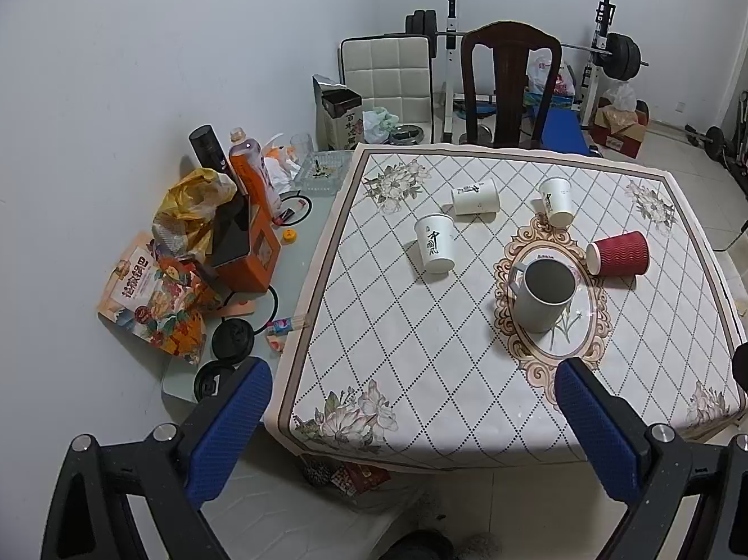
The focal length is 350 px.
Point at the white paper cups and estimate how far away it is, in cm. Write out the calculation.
Pixel: (435, 244)
Edge pixels: (432, 214), (444, 273)
Span in the image = sqrt((444 - 432)^2 + (273 - 214)^2) = 60 px
Physical span: about 10.8 cm
Distance = focal length * physical span / span in the image = 350 * 10.8 / 60 = 63.0 cm
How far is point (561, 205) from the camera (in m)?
0.640
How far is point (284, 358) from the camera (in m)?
0.530
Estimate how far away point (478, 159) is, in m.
0.826
